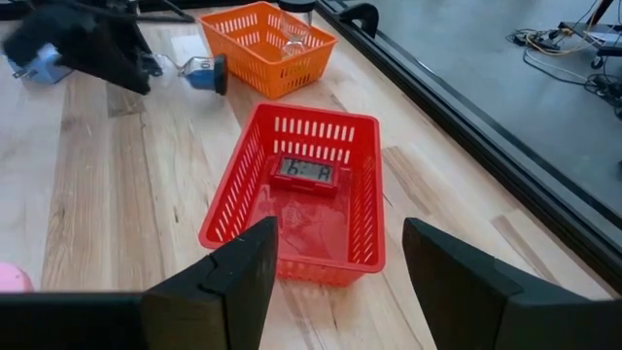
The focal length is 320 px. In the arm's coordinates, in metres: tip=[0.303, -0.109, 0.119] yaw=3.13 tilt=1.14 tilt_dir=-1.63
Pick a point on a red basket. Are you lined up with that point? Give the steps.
Red basket: pixel (331, 227)
Where the gripper would land if lowered straight down: (310, 349)
Gap right in the picture: about 0.018 m
Gap up in the picture: about 0.094 m
Picture right, in the arm's axes = (cos(yaw), sin(yaw)) = (cos(3.13), sin(3.13)) = (-1.000, 0.012)
Picture up, in the arm's axes = (-sin(yaw), cos(yaw)) = (-0.012, -1.000)
Move = gap right * picture right + gap up * picture up = 0.018 * (-1.000, 0.012) + 0.094 * (-0.012, -1.000) = (-0.019, -0.094) m
Goal = tip + move = (0.303, -0.109) + (-0.019, -0.094) = (0.284, -0.203) m
Distance to move = sqrt((-0.019)^2 + (-0.094)^2) = 0.096 m
Lined up (within 0.02 m)? 0.096 >= 0.02, so no
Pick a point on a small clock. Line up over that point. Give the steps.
Small clock: pixel (305, 174)
Where the gripper would land if lowered straight down: (310, 349)
Gap right in the picture: about -0.006 m
Gap up in the picture: about 0.143 m
Picture right, in the arm's axes = (cos(yaw), sin(yaw)) = (cos(3.13), sin(3.13)) = (-1.000, 0.012)
Picture up, in the arm's axes = (-sin(yaw), cos(yaw)) = (-0.012, -1.000)
Move = gap right * picture right + gap up * picture up = -0.006 * (-1.000, 0.012) + 0.143 * (-0.012, -1.000) = (0.004, -0.143) m
Goal = tip + move = (0.303, -0.109) + (0.004, -0.143) = (0.307, -0.252) m
Distance to move = sqrt(0.004^2 + (-0.143)^2) = 0.143 m
Lined up already (within 0.02 m)? 0.143 >= 0.02, so no
